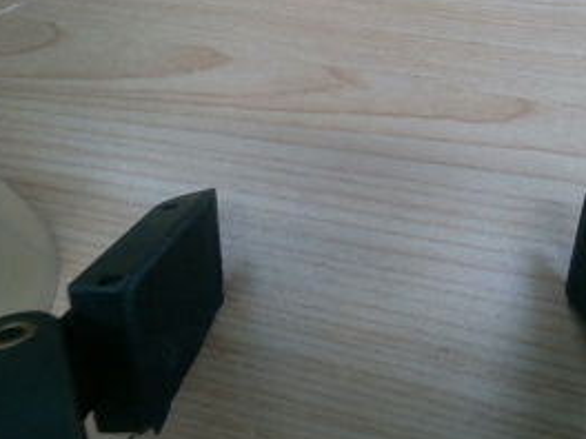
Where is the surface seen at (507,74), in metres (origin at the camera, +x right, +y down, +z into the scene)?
(0.060, -0.041, 0.127)

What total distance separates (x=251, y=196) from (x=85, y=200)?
0.131 feet

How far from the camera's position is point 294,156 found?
12.1cm

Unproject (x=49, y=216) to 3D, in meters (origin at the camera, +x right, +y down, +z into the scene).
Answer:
(-0.057, -0.001, 0.120)

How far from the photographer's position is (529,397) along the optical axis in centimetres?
9.0

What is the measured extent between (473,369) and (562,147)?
62 mm

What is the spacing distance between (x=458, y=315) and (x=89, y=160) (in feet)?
0.316

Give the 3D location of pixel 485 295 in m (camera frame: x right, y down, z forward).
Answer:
(0.041, 0.016, 0.100)

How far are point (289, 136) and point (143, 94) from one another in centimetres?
4.3

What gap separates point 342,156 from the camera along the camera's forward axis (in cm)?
12.0

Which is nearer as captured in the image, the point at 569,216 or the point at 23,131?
the point at 569,216

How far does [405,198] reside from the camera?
0.113 m

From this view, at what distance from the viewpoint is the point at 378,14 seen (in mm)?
141

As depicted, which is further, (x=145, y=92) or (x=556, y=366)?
(x=145, y=92)

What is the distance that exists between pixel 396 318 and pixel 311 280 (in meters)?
0.020

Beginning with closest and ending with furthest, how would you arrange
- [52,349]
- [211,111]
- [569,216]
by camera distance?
[52,349]
[569,216]
[211,111]

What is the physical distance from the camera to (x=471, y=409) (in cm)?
9.1

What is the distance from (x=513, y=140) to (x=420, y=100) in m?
0.026

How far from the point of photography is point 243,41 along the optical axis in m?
0.141

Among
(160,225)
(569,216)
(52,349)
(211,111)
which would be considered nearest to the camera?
(52,349)

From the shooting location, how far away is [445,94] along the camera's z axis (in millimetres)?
126

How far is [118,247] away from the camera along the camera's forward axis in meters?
0.075
